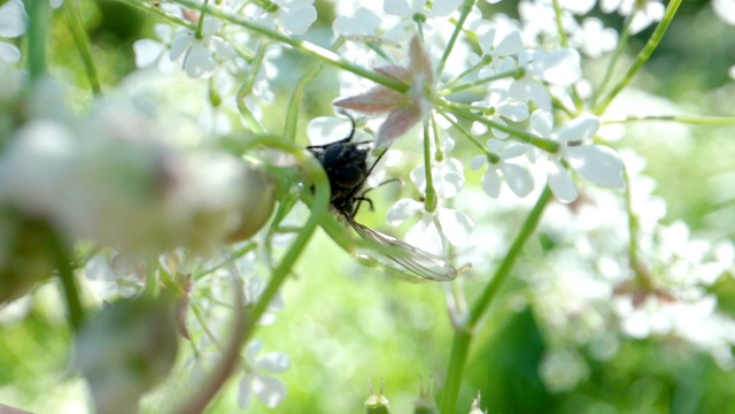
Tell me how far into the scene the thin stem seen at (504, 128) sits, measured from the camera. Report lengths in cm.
~7.8 cm
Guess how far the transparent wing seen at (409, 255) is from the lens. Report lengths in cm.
~7.8 cm
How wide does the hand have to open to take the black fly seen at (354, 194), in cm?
~0.5 cm
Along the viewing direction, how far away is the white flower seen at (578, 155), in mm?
~84 mm
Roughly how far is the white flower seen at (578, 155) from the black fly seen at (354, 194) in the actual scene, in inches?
~0.5 in
